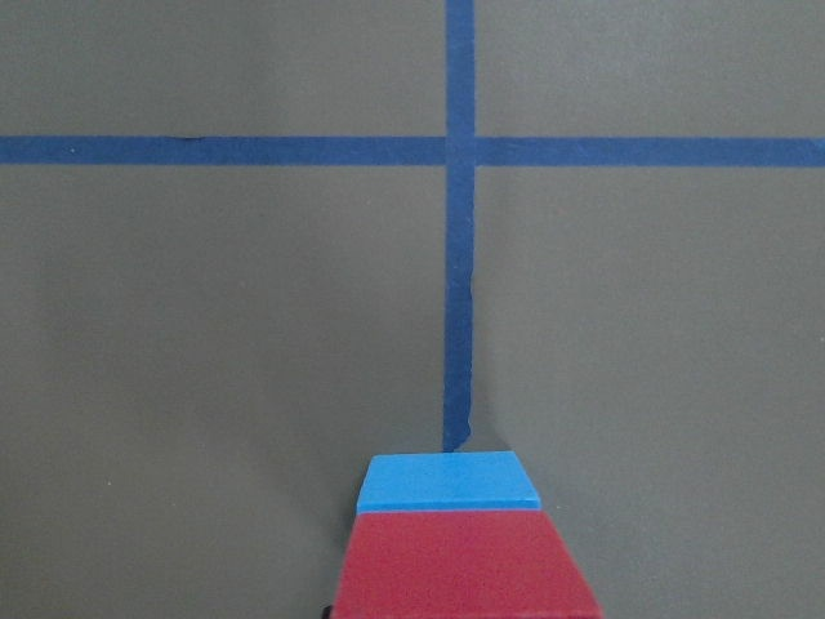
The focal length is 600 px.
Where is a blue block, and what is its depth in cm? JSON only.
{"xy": [482, 480], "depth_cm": 18.1}
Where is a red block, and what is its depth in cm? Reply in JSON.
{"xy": [414, 564], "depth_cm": 13.4}
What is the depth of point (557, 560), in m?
0.133
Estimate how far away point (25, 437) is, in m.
0.213
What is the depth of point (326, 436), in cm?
21.2
